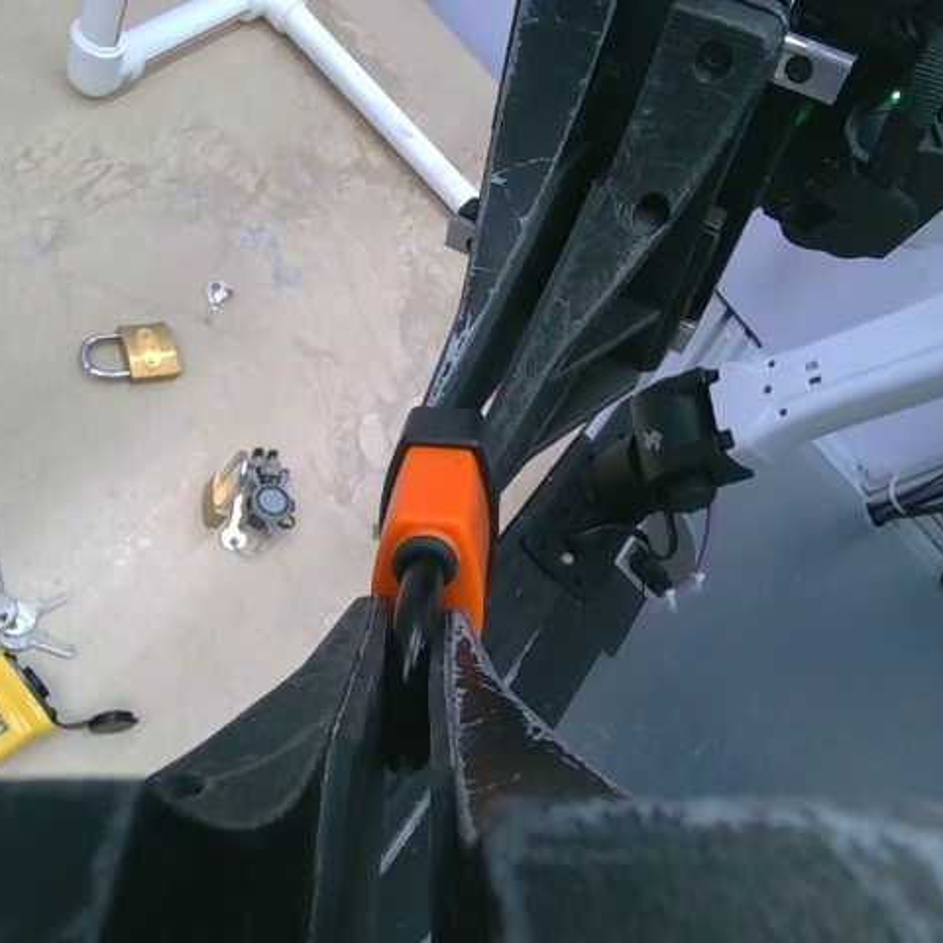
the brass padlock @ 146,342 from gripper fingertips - 0.44 metres
